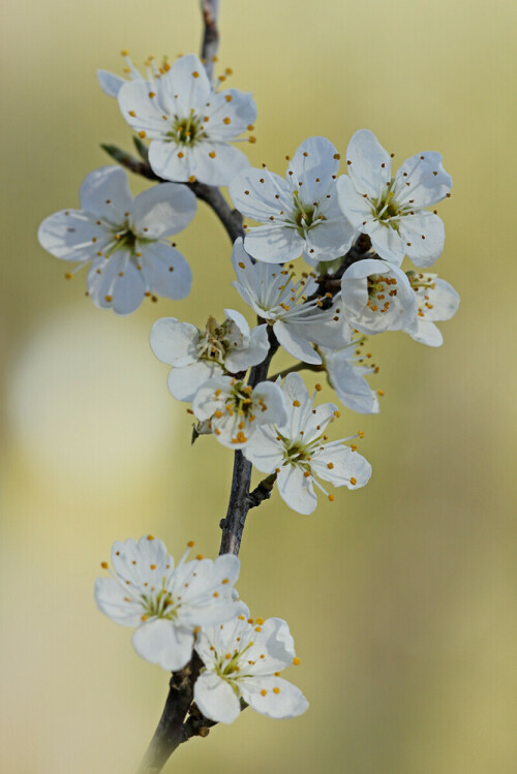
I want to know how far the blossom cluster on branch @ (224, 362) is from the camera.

12.1 cm

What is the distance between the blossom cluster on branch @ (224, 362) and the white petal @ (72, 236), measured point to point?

2.4 cm

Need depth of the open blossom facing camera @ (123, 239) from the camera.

13.1 cm

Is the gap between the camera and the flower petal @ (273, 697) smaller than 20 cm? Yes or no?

yes

